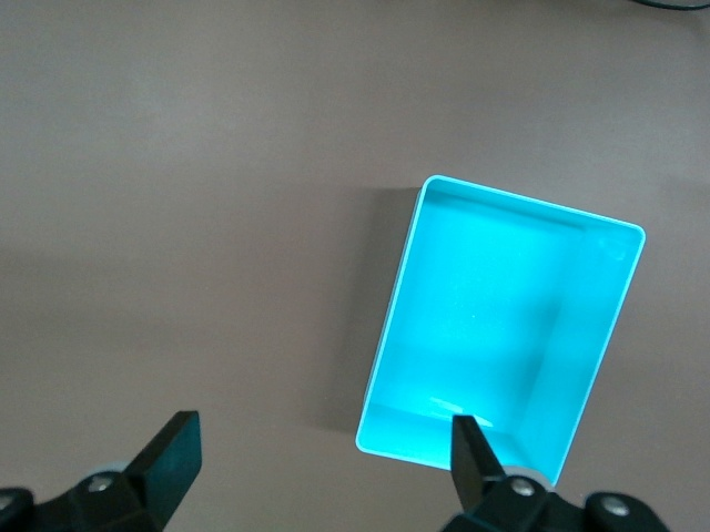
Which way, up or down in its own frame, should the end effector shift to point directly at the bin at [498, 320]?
Down
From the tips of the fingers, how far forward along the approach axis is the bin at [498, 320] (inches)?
15.7 in
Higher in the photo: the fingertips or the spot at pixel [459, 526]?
The fingertips
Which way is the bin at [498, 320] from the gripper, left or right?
Right
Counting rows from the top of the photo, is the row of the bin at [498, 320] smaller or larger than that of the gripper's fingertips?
Smaller
